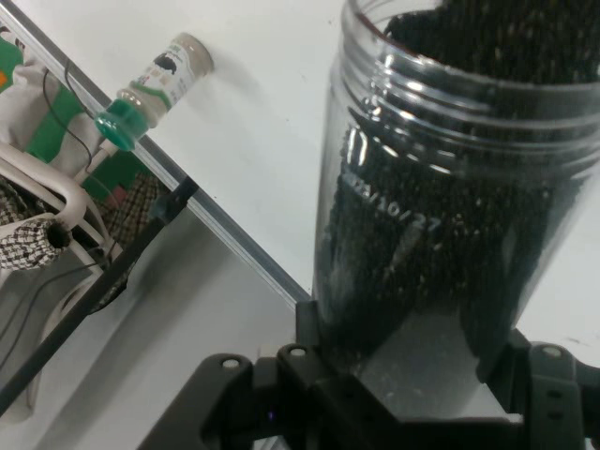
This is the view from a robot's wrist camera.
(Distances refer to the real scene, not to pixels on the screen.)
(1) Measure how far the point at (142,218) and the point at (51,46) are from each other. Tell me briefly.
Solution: That's roughly 55.3 inches.
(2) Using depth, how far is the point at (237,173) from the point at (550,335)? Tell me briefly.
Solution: Somewhere around 13.9 inches.
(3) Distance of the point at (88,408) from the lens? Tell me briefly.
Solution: The camera is 65.2 inches from the point at (88,408).
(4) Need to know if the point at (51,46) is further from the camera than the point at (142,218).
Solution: nope
